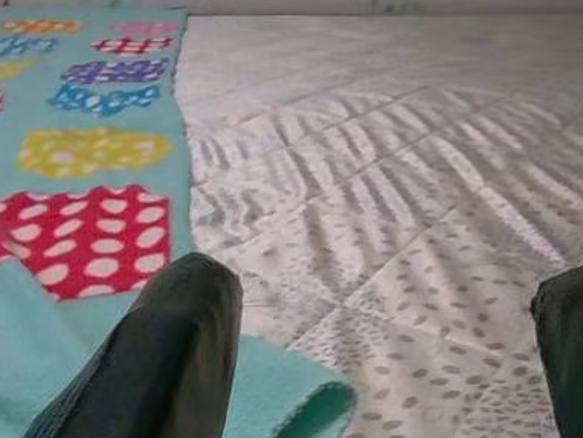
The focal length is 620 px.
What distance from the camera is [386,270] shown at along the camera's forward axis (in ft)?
1.247

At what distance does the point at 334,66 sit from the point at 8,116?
45.0 cm

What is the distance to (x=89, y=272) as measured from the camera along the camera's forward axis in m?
0.377

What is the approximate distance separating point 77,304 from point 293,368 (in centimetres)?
17.4

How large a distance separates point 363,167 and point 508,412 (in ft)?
1.023

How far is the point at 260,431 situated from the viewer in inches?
7.94

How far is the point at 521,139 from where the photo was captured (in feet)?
1.974

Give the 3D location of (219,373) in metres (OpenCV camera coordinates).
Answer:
(-0.010, 0.021, 0.083)

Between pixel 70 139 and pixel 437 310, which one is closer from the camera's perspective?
pixel 437 310

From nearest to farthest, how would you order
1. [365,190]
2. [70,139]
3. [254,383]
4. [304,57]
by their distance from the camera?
[254,383]
[365,190]
[70,139]
[304,57]

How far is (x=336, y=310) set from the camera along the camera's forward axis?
1.125 ft

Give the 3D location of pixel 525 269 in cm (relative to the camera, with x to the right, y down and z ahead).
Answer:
(14.9, 3.2, 37.5)

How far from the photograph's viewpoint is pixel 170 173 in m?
0.531

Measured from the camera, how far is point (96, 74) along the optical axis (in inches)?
33.62

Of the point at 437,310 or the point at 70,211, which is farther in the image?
the point at 70,211

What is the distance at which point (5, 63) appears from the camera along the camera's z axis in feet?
2.973

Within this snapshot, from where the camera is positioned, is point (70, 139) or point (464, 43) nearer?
point (70, 139)

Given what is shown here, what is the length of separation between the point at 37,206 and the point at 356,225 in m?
0.234

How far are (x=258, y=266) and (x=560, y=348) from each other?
310 millimetres

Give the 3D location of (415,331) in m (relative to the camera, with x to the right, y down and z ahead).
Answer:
(0.067, 0.061, 0.321)

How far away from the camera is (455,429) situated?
0.255 metres

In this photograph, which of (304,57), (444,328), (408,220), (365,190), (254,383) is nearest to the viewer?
(254,383)

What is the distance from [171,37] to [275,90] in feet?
1.262
